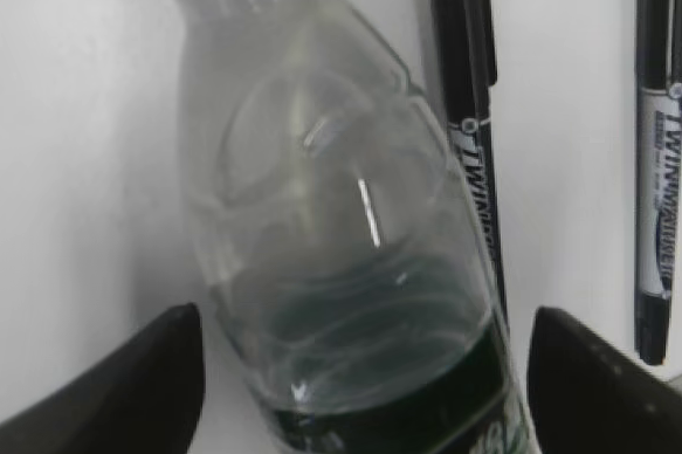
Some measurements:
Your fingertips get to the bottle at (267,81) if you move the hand 2cm left, 5cm up and 3cm forward.
